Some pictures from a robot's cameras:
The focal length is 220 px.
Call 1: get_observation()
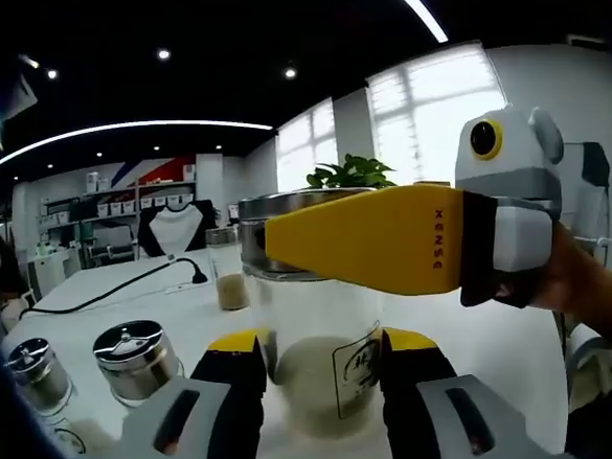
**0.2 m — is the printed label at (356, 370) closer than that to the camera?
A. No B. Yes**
B.

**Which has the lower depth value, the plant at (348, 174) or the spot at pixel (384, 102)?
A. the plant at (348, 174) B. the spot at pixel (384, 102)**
A.

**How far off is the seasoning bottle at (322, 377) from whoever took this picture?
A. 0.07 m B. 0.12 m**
A.

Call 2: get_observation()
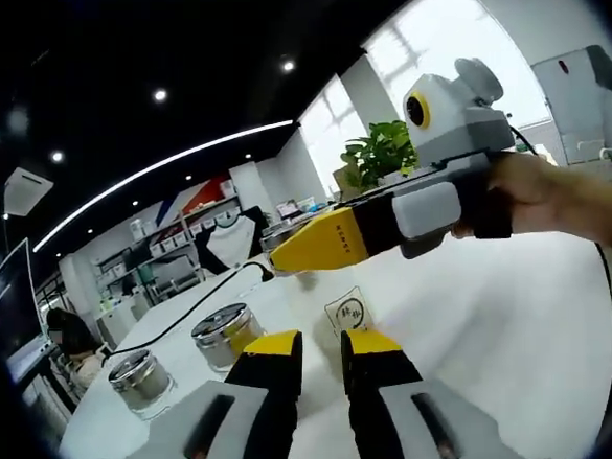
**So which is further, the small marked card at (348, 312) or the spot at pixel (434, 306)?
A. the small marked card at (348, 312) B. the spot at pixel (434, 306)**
B.

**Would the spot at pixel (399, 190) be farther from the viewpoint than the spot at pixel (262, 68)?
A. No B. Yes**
A.

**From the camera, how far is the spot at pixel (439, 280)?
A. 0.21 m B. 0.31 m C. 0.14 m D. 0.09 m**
A.

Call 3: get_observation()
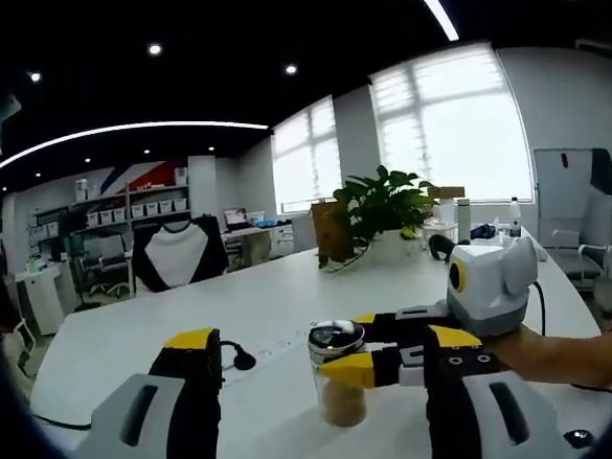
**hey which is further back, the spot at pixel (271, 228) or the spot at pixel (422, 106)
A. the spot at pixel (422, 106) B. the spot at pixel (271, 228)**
B.

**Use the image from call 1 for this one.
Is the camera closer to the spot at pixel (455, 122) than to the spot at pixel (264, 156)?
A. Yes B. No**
A.

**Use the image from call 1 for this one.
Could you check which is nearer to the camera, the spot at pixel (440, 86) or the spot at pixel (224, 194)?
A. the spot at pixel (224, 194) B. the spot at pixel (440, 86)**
B.

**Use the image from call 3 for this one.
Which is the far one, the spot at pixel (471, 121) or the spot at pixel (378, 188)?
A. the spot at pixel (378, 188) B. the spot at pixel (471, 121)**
B.

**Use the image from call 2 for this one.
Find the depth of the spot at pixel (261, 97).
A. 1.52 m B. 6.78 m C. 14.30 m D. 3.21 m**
D.

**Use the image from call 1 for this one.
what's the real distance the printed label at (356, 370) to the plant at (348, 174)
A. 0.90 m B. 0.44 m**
A.

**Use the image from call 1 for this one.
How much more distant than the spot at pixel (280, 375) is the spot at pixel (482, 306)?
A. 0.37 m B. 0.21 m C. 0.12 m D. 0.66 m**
C.

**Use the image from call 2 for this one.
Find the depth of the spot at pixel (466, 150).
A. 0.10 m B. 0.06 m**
A.

